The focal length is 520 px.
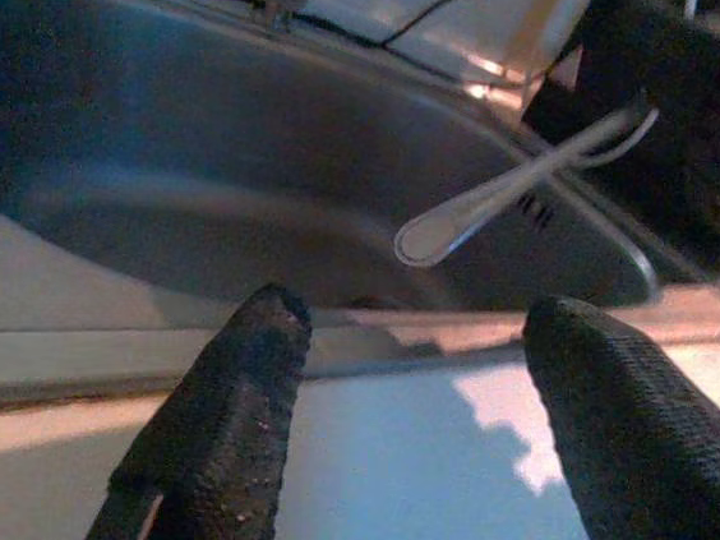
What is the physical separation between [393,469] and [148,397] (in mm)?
63

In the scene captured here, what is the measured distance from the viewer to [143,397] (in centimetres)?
12.1

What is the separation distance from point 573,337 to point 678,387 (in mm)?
20

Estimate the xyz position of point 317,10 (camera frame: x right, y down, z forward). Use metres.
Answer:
(-0.045, -0.275, 0.546)

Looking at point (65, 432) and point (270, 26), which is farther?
point (270, 26)

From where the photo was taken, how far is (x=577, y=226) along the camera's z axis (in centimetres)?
45.6

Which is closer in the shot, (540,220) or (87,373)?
(87,373)

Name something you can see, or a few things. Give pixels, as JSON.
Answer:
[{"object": "fork", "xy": [507, 190]}]

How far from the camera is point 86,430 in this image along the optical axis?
11.0 cm

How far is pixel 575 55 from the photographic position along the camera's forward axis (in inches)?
21.70

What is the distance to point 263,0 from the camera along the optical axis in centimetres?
47.2

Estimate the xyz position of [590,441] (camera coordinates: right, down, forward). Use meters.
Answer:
(0.033, 0.025, 0.073)

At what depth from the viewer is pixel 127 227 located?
1.455 ft

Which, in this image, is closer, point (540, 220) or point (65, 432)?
point (65, 432)

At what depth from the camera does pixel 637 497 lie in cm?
6.3

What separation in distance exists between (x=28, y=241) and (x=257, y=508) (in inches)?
4.73

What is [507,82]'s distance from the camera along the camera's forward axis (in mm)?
654

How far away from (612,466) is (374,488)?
0.072 metres
